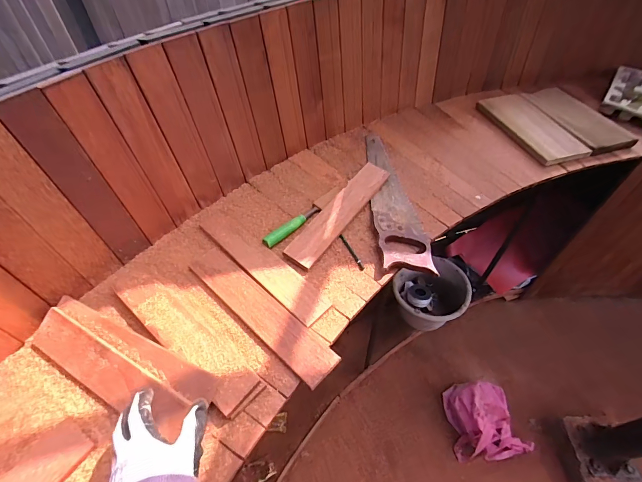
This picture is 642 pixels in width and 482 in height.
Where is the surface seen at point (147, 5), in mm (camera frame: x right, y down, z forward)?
(-1143, -1546, 2256)

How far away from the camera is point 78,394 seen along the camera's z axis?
52.2cm

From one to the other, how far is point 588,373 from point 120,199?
1709mm

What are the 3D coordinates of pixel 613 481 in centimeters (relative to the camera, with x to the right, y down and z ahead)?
(88.1, 72.3, 103.2)

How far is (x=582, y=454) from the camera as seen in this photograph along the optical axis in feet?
3.46

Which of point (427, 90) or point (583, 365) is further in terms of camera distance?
point (583, 365)

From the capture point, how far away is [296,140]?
2.918ft

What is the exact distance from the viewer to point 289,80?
0.80m

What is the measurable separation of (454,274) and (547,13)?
2.860 ft

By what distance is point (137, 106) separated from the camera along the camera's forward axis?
23.50 inches

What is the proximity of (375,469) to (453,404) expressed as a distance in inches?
13.66

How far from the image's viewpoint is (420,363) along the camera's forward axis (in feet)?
4.46

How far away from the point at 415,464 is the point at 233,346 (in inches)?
38.34

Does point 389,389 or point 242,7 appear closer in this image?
point 242,7

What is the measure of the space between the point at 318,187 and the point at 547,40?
2.975ft

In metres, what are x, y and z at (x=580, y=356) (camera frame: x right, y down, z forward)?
(1.022, 0.455, 1.349)

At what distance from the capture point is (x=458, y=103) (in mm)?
1069

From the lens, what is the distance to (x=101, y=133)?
0.57 m

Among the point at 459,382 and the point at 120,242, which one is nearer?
the point at 120,242

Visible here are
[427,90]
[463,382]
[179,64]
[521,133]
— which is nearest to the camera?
[179,64]

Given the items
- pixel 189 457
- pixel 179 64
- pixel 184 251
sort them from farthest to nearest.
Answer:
pixel 184 251 > pixel 179 64 > pixel 189 457

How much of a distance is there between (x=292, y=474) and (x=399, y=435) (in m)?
0.39

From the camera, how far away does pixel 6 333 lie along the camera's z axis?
0.55 metres
